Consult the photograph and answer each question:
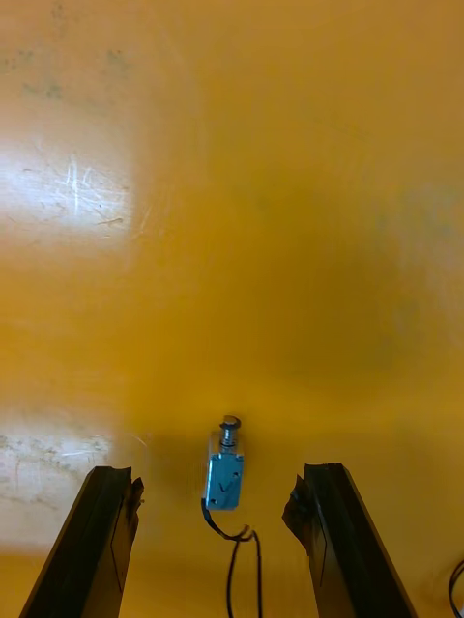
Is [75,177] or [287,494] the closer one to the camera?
[75,177]

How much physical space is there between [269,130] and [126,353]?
7.6 centimetres

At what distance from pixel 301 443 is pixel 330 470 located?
0.031 m

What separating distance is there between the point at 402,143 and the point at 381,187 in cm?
1.3

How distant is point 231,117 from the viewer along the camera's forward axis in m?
0.103

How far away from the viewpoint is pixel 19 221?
0.106 meters

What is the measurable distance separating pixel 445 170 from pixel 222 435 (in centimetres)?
10.3

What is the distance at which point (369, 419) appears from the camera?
0.123m

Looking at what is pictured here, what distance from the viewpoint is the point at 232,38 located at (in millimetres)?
99

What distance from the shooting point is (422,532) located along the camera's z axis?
13.3 cm

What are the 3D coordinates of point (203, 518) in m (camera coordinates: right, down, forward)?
(-0.007, 0.074, 0.127)

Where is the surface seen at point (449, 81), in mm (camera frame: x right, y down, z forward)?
(63, -61, 104)

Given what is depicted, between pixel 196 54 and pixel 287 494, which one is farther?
pixel 287 494

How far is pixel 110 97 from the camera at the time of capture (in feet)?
0.330

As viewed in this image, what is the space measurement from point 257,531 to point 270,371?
5.9 cm

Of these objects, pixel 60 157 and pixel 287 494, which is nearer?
pixel 60 157

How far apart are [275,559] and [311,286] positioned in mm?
98

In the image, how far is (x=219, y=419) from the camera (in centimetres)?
12.0

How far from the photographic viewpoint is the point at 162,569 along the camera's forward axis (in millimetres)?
131

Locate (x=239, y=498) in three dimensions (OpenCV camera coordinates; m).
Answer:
(0.006, 0.067, 0.127)

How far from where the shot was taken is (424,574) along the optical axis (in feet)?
0.448
